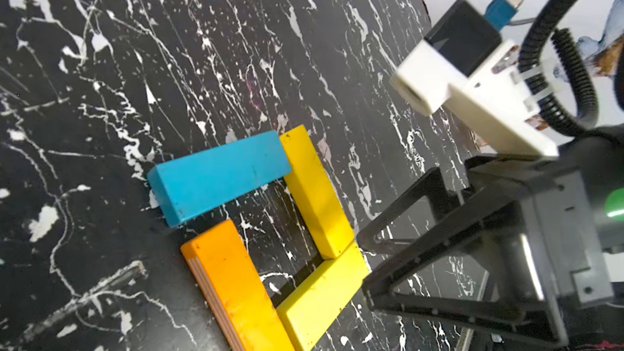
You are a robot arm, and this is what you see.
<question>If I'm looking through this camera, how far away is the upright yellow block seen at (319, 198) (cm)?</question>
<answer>22.2</answer>
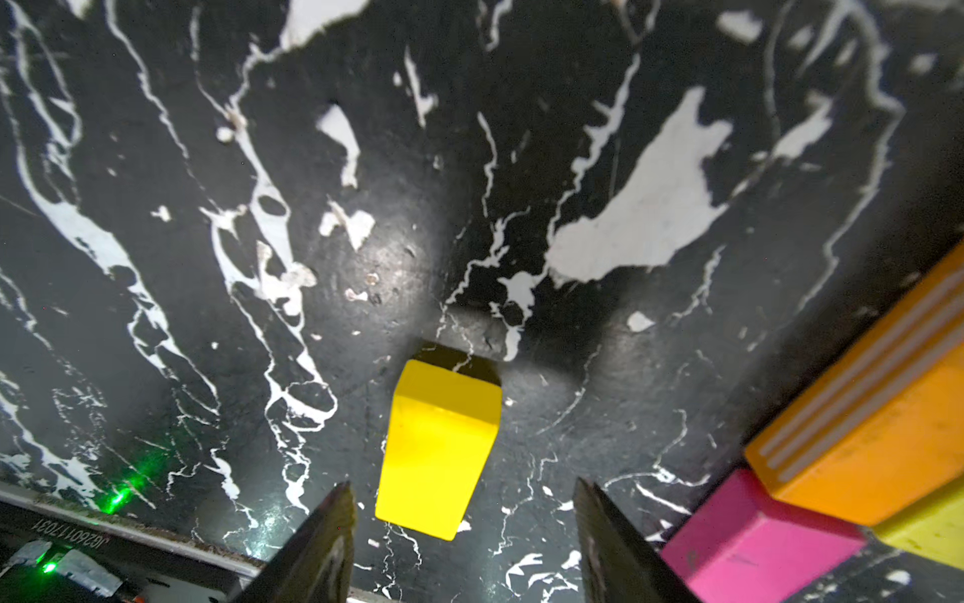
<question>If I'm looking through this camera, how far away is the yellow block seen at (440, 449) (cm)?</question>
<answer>9.8</answer>
